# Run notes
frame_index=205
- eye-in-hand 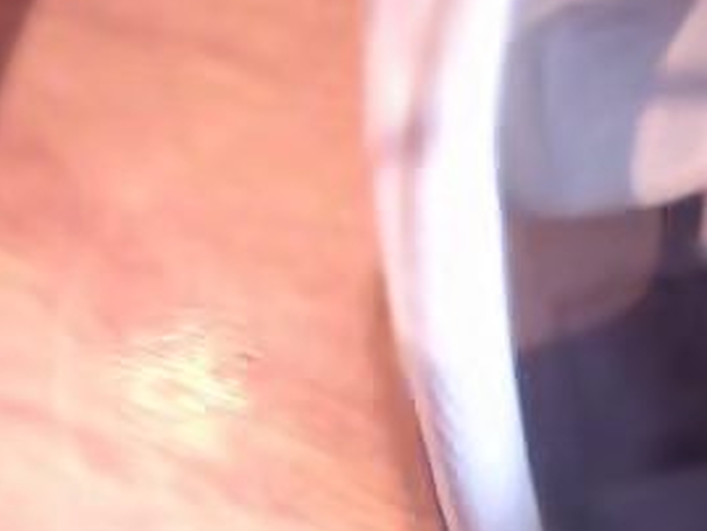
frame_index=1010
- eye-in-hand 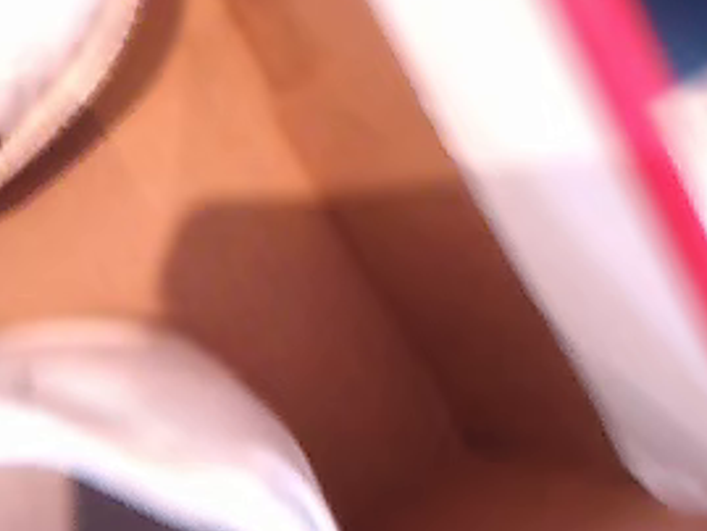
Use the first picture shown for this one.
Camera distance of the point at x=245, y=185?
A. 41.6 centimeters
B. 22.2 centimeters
B
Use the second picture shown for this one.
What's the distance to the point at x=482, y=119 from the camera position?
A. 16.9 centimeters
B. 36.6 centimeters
A
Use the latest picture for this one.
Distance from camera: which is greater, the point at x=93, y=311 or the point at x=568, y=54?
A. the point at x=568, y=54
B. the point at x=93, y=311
B
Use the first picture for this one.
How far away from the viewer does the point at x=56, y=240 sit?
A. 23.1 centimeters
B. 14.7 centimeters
A
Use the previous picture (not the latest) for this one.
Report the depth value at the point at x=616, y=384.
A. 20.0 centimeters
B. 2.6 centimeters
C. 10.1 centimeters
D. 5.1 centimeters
A
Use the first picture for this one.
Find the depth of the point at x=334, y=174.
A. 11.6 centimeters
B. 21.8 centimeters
B
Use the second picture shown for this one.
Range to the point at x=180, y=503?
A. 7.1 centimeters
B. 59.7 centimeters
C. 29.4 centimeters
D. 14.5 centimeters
D
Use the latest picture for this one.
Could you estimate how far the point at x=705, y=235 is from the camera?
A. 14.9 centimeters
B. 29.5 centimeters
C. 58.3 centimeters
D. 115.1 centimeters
A
